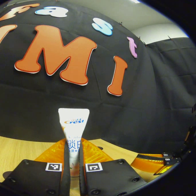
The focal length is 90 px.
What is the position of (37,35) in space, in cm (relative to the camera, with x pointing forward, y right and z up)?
(26.9, -26.3, 35.8)

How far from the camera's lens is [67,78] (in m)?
0.42

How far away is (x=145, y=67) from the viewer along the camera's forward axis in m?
0.85

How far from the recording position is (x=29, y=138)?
13.25 inches

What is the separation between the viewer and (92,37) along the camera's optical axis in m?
0.47

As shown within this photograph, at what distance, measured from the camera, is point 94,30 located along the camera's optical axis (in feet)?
1.54

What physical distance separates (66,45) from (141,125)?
0.91 metres

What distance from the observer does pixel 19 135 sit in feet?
0.98

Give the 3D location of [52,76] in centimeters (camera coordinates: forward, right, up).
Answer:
(37.4, -20.6, 11.5)

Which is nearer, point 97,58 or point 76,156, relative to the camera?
point 76,156

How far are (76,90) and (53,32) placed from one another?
0.39 meters

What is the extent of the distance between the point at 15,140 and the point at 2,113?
197 millimetres

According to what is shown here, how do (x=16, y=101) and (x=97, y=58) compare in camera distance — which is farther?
(x=97, y=58)

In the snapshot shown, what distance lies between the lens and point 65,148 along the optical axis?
0.09 m

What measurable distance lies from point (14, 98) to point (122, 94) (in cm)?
69.1

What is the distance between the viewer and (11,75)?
24.4 centimetres

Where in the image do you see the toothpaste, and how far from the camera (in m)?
(73, 127), 0.111 m

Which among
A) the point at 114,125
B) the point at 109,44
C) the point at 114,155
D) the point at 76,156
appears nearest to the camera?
the point at 76,156
